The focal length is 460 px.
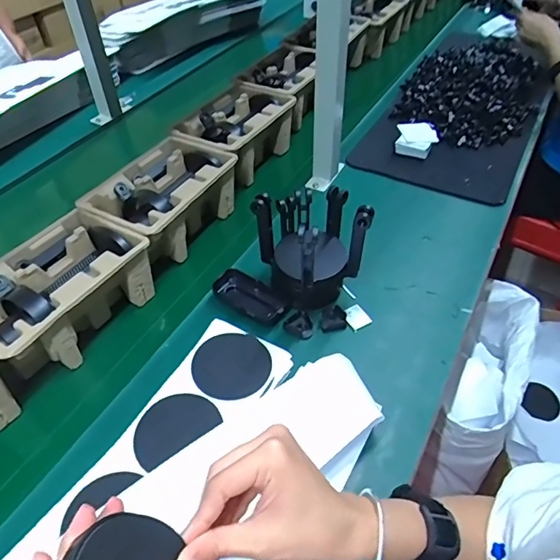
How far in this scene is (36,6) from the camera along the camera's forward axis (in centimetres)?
208.3

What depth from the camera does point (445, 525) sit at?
0.350 m

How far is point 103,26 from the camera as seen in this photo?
1.311m

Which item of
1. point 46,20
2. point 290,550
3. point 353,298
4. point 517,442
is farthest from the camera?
point 46,20

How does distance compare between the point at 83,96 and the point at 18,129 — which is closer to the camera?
the point at 18,129

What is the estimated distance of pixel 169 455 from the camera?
487 mm

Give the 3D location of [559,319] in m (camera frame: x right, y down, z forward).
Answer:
(0.653, 0.093, 1.080)

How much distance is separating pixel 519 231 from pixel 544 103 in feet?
1.060

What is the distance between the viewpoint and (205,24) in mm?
1355

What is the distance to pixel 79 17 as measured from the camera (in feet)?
3.031

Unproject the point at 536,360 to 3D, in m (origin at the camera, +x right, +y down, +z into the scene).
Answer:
(0.618, 0.194, 1.116)

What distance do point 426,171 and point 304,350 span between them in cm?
48.0

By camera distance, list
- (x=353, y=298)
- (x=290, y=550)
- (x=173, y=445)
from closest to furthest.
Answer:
1. (x=290, y=550)
2. (x=173, y=445)
3. (x=353, y=298)

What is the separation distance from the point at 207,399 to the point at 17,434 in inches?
10.22

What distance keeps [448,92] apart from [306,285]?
677mm

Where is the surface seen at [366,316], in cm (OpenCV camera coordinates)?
(11.9, 5.1, 63.9)

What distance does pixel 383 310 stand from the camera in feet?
2.129

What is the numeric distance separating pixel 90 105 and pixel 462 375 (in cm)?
99.5

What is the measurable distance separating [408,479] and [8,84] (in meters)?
1.178

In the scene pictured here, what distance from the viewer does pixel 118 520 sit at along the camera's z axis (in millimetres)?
253

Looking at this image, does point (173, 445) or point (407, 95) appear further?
point (407, 95)

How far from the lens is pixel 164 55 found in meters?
1.281
